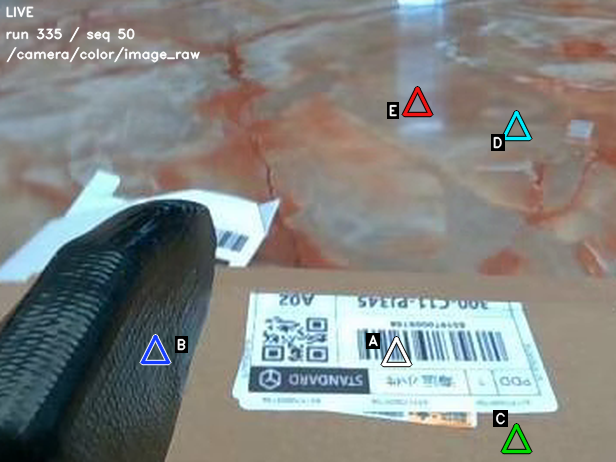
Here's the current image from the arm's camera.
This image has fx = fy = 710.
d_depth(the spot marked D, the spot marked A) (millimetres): 193
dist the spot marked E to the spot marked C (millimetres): 304
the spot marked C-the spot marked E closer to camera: spot marked C
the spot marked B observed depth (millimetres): 81
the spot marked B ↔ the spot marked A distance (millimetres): 154
